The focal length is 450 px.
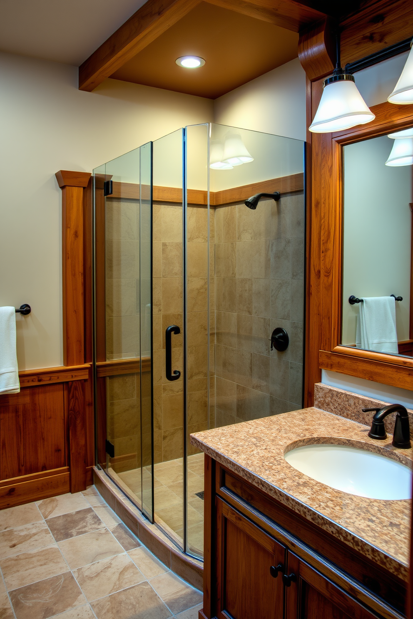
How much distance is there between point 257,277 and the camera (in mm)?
2055

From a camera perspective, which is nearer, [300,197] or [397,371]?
[397,371]

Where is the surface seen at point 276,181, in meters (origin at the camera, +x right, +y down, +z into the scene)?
(0.32, -0.59, 2.06)

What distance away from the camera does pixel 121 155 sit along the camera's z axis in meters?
2.56

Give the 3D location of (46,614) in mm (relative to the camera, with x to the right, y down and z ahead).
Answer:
(-655, 1247, 1829)

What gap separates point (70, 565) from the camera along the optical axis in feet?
6.99

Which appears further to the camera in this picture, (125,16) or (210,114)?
(210,114)

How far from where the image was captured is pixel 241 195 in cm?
198

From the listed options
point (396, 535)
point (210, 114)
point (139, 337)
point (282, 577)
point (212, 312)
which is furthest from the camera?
point (210, 114)

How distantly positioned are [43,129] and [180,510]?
2250 mm

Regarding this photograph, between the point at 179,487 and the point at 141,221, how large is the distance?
4.20ft

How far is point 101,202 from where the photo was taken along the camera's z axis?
2711 mm

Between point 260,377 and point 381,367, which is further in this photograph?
point 260,377

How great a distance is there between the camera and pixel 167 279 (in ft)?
6.66

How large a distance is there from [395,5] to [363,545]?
1.72 m

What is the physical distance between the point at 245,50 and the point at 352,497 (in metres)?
2.27

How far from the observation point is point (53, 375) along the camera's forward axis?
8.96ft

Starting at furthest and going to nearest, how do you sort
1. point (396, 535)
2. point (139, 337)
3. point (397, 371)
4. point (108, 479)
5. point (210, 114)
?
point (210, 114) > point (108, 479) > point (139, 337) > point (397, 371) > point (396, 535)

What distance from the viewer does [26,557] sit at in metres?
2.18

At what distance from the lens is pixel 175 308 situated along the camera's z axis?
78.3 inches

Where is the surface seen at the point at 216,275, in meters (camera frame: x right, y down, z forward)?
(0.04, -0.15, 1.95)

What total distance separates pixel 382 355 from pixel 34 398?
201 cm

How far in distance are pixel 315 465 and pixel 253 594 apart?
445 millimetres
